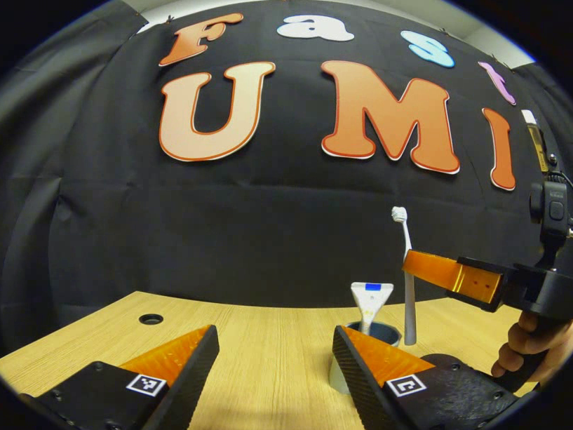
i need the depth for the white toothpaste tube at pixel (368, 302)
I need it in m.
about 0.247 m

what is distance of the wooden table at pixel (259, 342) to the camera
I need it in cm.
about 36.7 cm

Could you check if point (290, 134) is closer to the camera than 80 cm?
yes

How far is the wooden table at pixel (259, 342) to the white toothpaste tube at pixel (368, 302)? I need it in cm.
about 25.1 cm

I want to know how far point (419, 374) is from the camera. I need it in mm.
about 62 mm

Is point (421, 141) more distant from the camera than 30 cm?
yes

